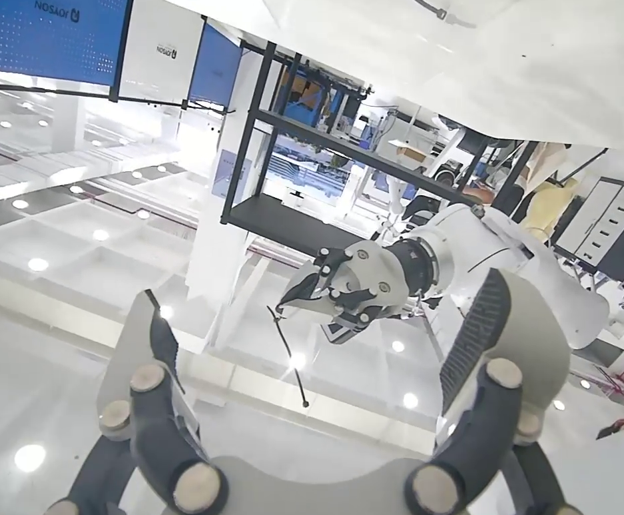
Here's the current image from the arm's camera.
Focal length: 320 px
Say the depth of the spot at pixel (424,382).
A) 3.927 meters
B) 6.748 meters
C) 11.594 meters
A) 3.927 meters

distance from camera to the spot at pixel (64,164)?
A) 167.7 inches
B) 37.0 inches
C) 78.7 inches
A) 167.7 inches

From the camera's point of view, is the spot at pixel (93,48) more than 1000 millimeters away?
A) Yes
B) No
A) Yes

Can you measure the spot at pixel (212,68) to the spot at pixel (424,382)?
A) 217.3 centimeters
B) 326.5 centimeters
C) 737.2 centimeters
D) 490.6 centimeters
D) 490.6 centimeters

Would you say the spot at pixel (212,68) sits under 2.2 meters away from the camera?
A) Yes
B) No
B) No

